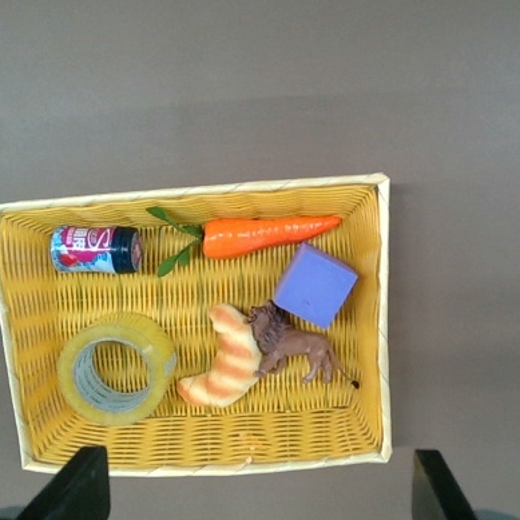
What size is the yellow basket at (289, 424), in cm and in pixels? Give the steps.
Actual span ≈ 38.1 cm
Endpoints: (4, 344), (385, 318)
Span in the image = √((385 − 4)² + (344 − 318)²) = 382 px
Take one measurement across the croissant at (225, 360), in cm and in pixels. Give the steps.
Actual span ≈ 10.3 cm
Endpoints: (207, 404), (245, 317)
Span in the image = √((245 − 207)² + (404 − 317)²) = 95 px
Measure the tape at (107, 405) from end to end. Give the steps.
Actual span ≈ 12.0 cm
Endpoints: (76, 410), (159, 327)
Span in the image = √((159 − 76)² + (410 − 327)²) = 117 px
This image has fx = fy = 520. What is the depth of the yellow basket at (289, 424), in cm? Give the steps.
Depth = focal length × actual span ÷ span in the image = 520 × 38.1 ÷ 382 = 51.9 cm
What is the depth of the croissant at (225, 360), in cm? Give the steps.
Depth = focal length × actual span ÷ span in the image = 520 × 10.3 ÷ 95 = 56.4 cm
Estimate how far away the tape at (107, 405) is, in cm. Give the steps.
Depth = focal length × actual span ÷ span in the image = 520 × 12.0 ÷ 117 = 53.3 cm
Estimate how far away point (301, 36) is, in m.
0.524
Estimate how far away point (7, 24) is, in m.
0.525
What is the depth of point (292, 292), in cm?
50.1
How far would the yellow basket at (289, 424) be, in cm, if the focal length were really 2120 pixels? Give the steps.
Depth = focal length × actual span ÷ span in the image = 2120 × 38.1 ÷ 382 = 211.4 cm
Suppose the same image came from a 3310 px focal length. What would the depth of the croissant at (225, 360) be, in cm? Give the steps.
Depth = focal length × actual span ÷ span in the image = 3310 × 10.3 ÷ 95 = 358.9 cm
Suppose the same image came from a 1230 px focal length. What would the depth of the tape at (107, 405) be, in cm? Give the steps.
Depth = focal length × actual span ÷ span in the image = 1230 × 12.0 ÷ 117 = 126.2 cm
